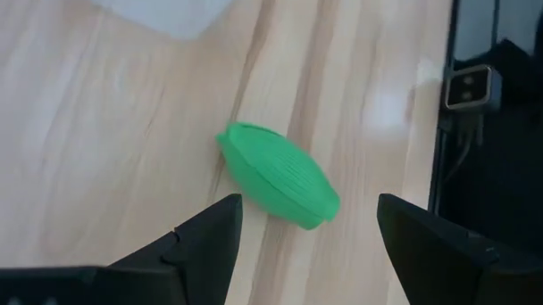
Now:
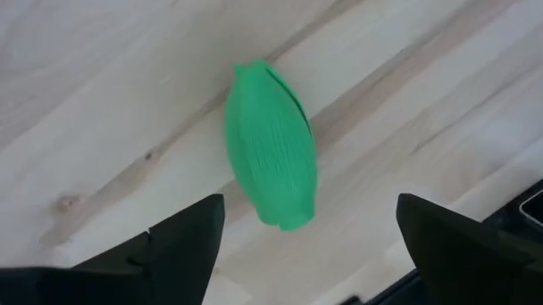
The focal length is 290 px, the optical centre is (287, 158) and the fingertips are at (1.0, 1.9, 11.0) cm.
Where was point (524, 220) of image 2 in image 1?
[456, 111]
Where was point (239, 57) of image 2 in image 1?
[214, 130]
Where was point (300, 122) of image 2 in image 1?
[285, 142]
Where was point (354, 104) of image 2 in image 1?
[303, 112]
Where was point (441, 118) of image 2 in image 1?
[358, 89]
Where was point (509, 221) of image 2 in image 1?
[451, 119]
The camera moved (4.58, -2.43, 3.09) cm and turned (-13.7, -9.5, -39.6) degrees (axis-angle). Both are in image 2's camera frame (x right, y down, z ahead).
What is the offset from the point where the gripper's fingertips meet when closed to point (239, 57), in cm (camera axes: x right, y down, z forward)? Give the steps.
Match in image 1: (214, 130)
Lens distortion: small
Without the rotation = (214, 130) rotated by (13.7, 9.5, 39.6) degrees = (317, 37)
Shift in x = 317 - 239 = 78 px
Pixels from centre = 317 - 287 = 30 px
Depth = (focal length × move right - pixels from centre × move ahead) / shift = (290 × 4.58 - 30 × 3.09) / 78 = (1328.2 - 92.7) / 78 = 1235.5 / 78 = 15.8 cm
Right of the camera = (x - centre x) × depth / focal length = (239 - 287) × 15.8 / 290 = -2.6 cm
Down from the camera = (y - centre y) × depth / focal length = (57 - 158) × 15.8 / 290 = -5.5 cm
From the fingertips = (right, down, depth) - fingertips = (-2.6, -5.5, 15.8) - (1.0, 1.9, 11.0) = (-3.6, -7.4, 4.8) cm
Between the fingers? no
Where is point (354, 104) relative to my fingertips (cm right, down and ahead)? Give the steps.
Match in image 1: (303, 112)
Lens distortion: small
Without the rotation = (303, 112) rotated by (13.7, 9.5, 39.6) degrees = (404, 80)
Shift in x = 404 - 354 = 50 px
Pixels from centre = 404 - 287 = 117 px
Depth = (focal length × move right - pixels from centre × move ahead) / shift = (290 × 4.58 - 117 × 3.09) / 50 = (1328.2 - 361.53) / 50 = 966.67 / 50 = 19.3 cm
Right of the camera = (x - centre x) × depth / focal length = (354 - 287) × 19.3 / 290 = 4.5 cm
Down from the camera = (y - centre y) × depth / focal length = (104 - 158) × 19.3 / 290 = -3.6 cm
From the fingertips = (right, down, depth) - fingertips = (4.5, -3.6, 19.3) - (1.0, 1.9, 11.0) = (3.5, -5.5, 8.3) cm
Between the fingers? no
